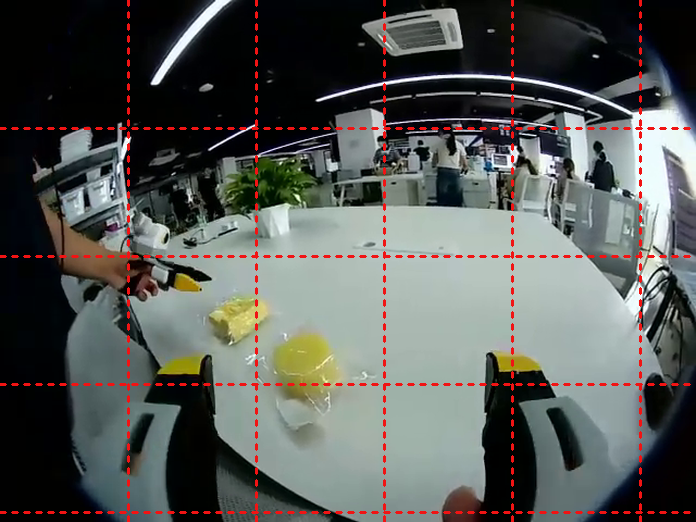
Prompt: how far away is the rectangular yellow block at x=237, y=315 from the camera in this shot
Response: 34.2 cm

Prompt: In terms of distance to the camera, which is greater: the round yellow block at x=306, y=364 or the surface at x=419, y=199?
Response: The surface at x=419, y=199

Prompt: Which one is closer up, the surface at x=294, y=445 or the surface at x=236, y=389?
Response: The surface at x=294, y=445

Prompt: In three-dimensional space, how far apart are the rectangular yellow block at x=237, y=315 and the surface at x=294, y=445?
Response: 23.7 cm

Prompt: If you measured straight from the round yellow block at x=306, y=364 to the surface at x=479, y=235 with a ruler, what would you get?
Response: 68.1 cm

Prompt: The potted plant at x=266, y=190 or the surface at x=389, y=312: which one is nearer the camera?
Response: The surface at x=389, y=312

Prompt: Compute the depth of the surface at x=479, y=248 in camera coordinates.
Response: 57.7 cm

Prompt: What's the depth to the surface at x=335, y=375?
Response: 24.4 cm

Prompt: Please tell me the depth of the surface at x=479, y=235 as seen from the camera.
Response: 67.6 cm

